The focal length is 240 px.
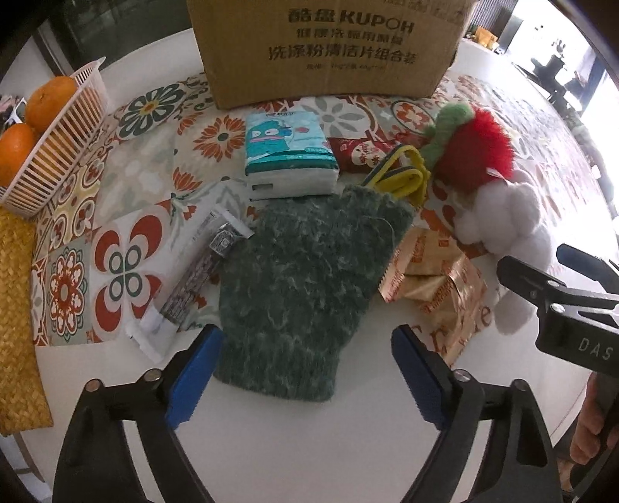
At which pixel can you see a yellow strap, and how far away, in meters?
(406, 178), 0.143 meters

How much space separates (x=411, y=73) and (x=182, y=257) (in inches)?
10.19

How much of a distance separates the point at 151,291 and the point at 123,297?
0.028 meters

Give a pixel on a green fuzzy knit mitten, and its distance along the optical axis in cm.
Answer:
(306, 283), 12.2 cm

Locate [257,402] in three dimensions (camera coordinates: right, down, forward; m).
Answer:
(-0.031, 0.086, 0.127)

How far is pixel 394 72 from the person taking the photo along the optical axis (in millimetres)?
161

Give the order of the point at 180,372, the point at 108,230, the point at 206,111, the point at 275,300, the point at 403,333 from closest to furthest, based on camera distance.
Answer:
the point at 180,372 → the point at 403,333 → the point at 275,300 → the point at 108,230 → the point at 206,111

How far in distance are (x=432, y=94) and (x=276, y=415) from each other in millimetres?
333

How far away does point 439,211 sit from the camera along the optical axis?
16.5 centimetres

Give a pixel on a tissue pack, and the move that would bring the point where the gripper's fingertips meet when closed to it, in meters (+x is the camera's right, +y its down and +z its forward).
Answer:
[290,155], offset (-0.009, -0.094, -0.008)

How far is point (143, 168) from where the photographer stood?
16.6cm

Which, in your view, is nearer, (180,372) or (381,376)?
(180,372)

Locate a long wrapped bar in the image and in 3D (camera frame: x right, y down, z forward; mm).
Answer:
(197, 279), at (-66, 10, 134)

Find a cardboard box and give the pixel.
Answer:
(329, 50)

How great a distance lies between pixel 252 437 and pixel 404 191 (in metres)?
0.192

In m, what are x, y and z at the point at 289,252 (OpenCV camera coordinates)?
(-0.009, -0.006, 0.124)

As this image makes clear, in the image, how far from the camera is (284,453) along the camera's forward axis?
118 mm

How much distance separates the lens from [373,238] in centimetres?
12.1

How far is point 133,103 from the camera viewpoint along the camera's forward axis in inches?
7.64

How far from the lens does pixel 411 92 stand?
188 mm

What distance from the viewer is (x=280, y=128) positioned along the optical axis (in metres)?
0.136

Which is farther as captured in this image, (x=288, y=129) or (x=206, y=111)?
(x=206, y=111)
